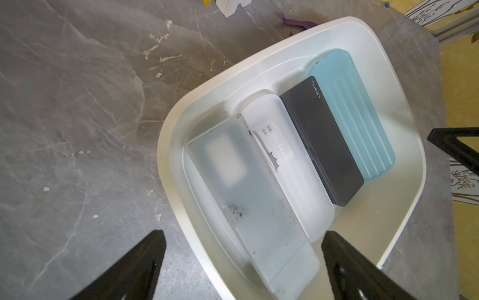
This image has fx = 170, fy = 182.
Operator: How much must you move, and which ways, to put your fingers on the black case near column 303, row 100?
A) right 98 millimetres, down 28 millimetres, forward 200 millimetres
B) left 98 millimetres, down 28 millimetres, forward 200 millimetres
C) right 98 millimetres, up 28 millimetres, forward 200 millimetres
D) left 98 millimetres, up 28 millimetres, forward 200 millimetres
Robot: C
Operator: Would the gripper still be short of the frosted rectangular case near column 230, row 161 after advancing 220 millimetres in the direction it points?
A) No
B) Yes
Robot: A
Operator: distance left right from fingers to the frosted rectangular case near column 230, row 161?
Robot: Left 11 millimetres.
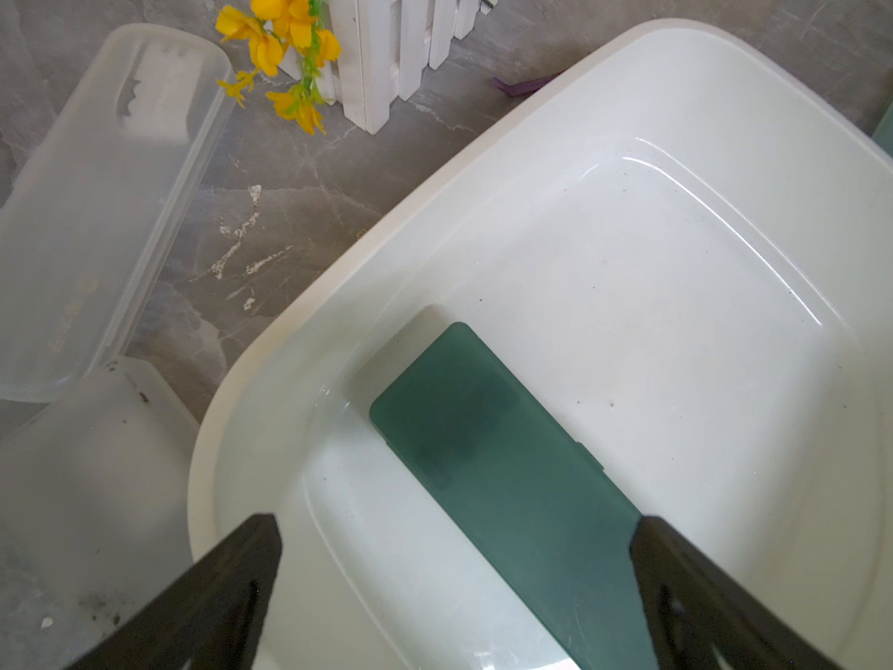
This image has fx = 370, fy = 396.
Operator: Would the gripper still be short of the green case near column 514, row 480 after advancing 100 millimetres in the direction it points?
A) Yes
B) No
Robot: B
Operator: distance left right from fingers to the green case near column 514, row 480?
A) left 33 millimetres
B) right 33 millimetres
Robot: B
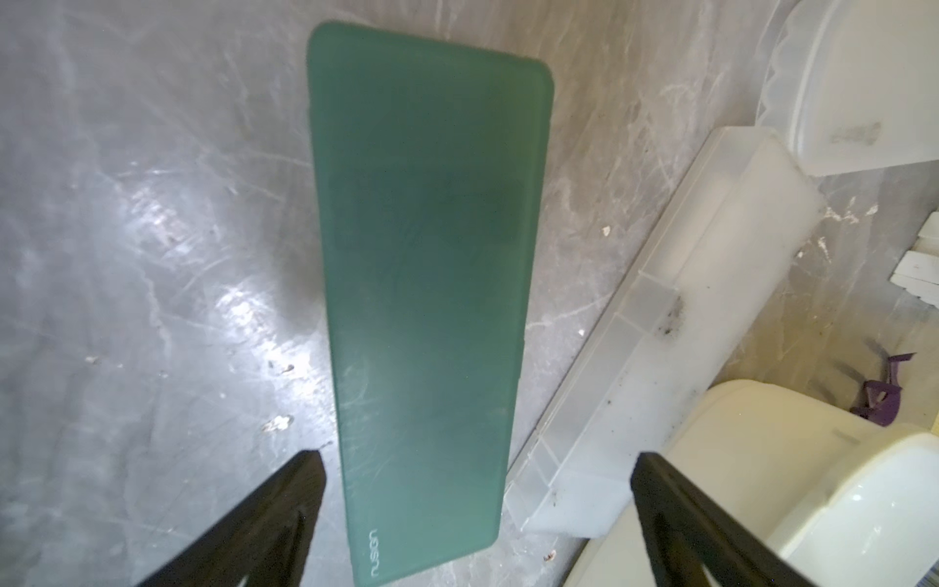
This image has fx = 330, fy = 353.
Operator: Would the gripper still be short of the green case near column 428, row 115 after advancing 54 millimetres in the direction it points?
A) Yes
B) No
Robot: B
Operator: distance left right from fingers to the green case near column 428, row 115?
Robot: Left 12 millimetres.
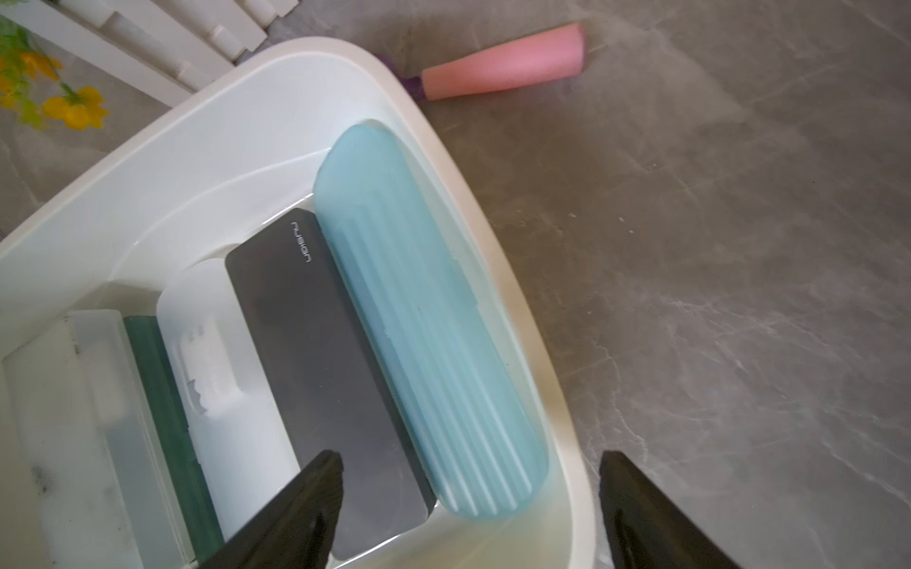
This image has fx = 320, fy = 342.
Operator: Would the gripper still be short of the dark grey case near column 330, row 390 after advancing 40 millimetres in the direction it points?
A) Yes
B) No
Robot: A
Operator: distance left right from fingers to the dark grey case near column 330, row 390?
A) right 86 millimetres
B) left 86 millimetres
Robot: B
